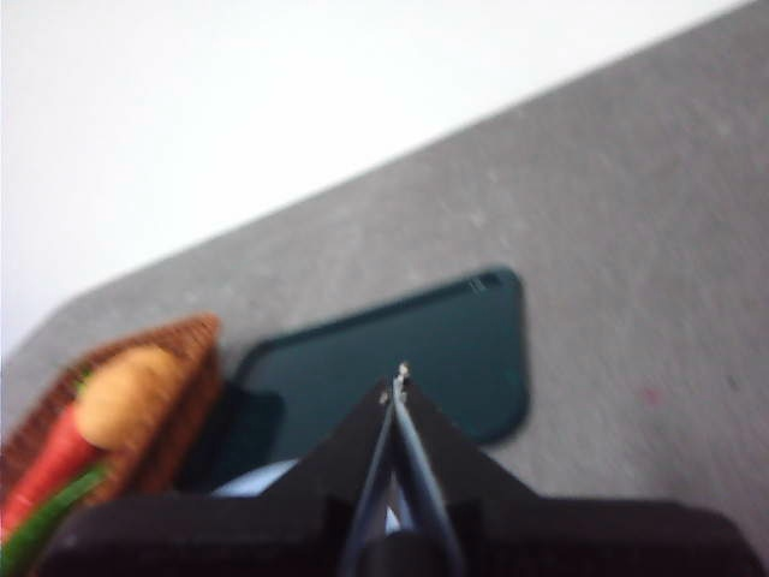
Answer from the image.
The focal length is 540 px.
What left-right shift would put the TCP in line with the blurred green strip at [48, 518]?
left 24.9cm

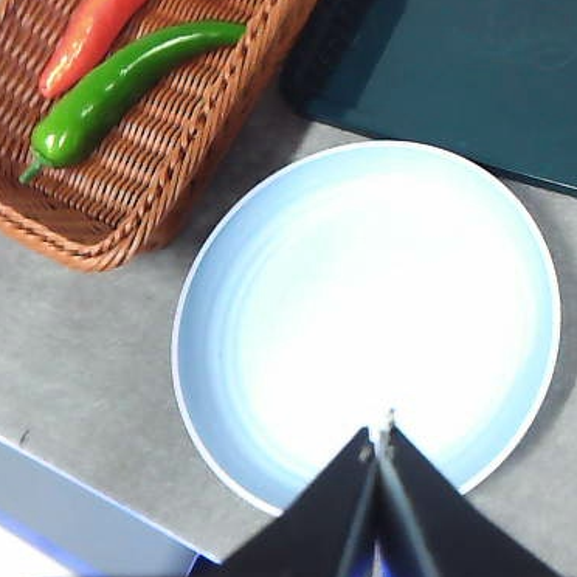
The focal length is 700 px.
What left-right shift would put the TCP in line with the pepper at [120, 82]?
left 15.6cm

